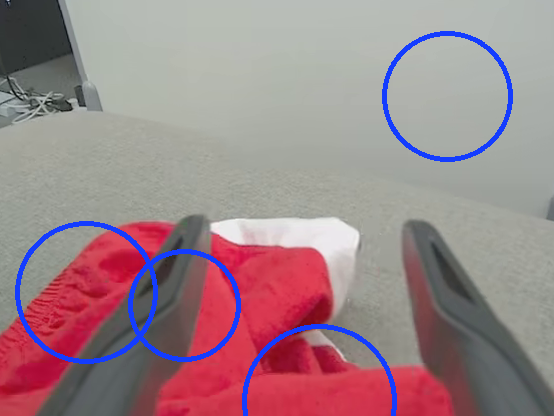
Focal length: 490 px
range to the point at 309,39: 713 millimeters.
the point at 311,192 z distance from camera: 401 millimeters.
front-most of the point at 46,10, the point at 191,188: The point at 191,188.
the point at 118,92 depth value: 1065 millimeters.
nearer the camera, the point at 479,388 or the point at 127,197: The point at 479,388.
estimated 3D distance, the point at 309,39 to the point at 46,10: 1400 millimeters.
